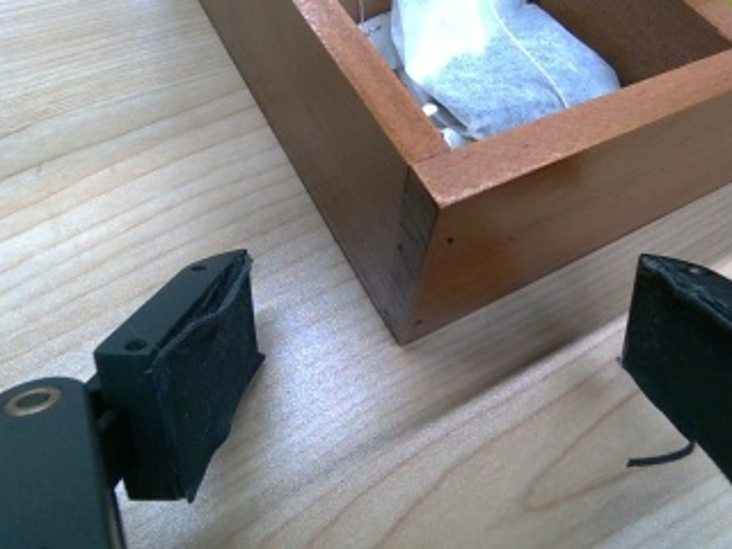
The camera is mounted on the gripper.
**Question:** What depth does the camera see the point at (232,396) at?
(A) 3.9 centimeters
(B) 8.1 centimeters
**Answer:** B

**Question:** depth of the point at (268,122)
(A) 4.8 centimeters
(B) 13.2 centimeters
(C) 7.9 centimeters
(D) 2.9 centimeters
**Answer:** B

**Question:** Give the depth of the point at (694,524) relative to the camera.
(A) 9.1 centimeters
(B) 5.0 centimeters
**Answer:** A

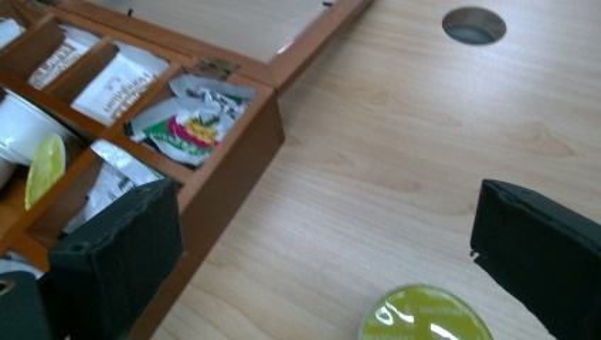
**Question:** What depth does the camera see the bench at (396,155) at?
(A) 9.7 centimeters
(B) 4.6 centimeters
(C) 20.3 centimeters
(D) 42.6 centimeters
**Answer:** C

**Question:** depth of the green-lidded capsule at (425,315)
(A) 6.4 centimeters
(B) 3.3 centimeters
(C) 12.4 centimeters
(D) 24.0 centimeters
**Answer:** C

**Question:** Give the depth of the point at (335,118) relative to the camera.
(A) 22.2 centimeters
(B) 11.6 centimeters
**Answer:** A

